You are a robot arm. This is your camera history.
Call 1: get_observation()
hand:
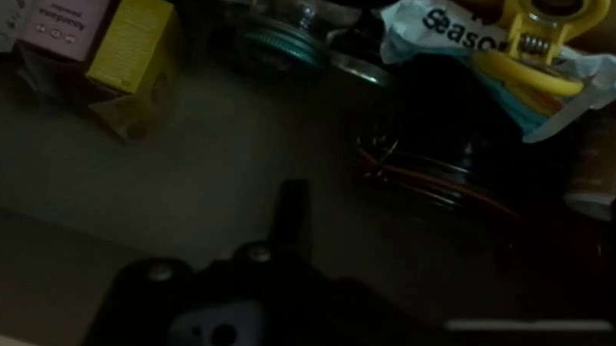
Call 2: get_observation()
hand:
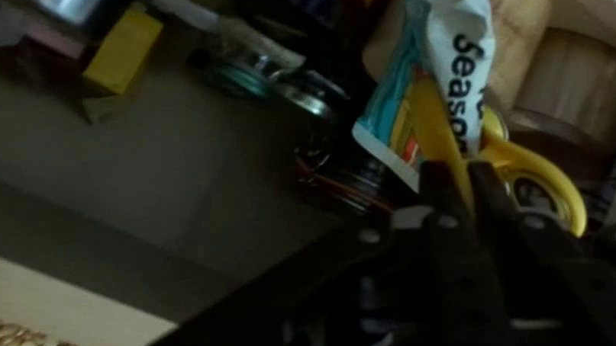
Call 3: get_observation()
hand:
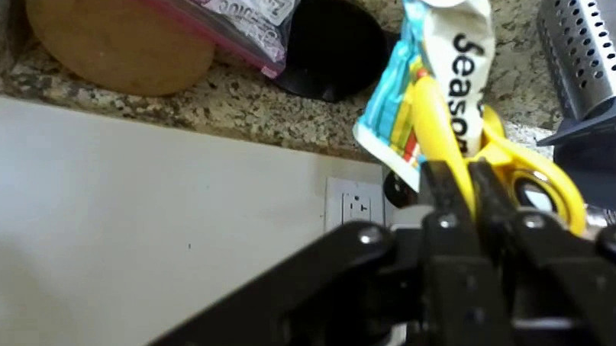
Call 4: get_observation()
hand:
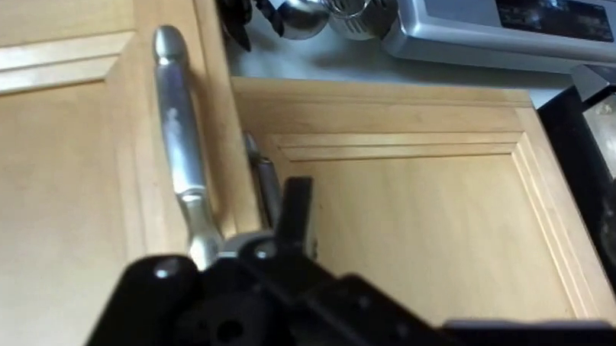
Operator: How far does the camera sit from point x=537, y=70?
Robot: 106.7 cm
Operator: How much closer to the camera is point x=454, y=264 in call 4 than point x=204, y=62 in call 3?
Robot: 15.2 cm
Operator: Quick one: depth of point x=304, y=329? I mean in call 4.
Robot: 9.5 cm
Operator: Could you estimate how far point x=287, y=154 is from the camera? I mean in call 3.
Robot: 69.0 cm
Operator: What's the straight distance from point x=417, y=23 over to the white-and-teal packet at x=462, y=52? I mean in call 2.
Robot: 1.7 cm
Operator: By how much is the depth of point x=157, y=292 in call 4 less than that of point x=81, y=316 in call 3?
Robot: 44.4 cm
